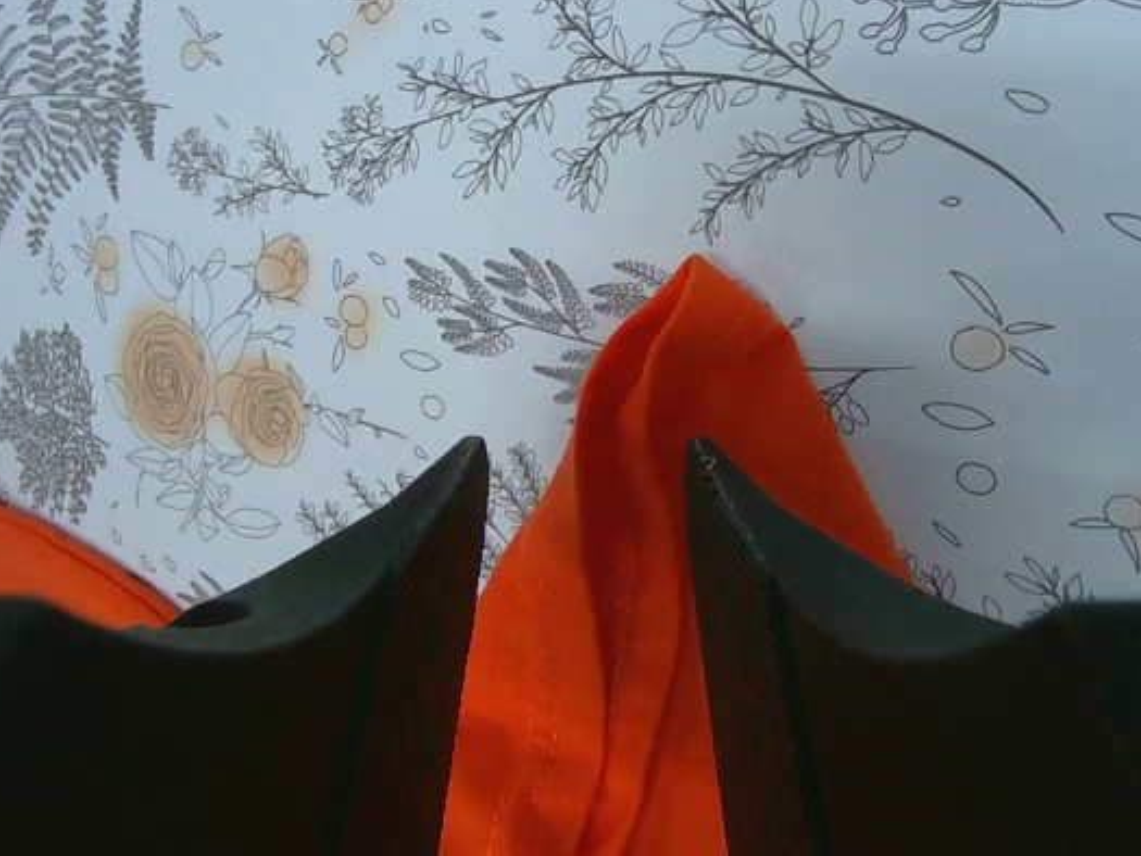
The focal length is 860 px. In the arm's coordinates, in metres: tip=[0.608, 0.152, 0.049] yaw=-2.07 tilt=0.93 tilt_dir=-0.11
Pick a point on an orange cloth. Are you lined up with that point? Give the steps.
Orange cloth: at (583, 741)
Going straight down, the gripper lands at: (627, 440)
Offset right in the picture ≈ -0.012 m
Offset up in the picture ≈ -0.065 m
Picture right, in the arm's axes = (cos(yaw), sin(yaw)) = (cos(-2.07), sin(-2.07)) = (-0.479, -0.878)
Picture up, in the arm's axes = (-sin(yaw), cos(yaw)) = (0.878, -0.479)
Move = offset right · picture right + offset up · picture up = -0.012 · (-0.479, -0.878) + (-0.065) · (0.878, -0.479) = (-0.051, 0.042) m
Goal = tip + move = (0.608, 0.152) + (-0.051, 0.042) = (0.557, 0.194) m
Length of the move = √((-0.051)² + 0.042²) = 0.066 m
Lined up (within 0.02 m)? 0.066 ≥ 0.02, so no
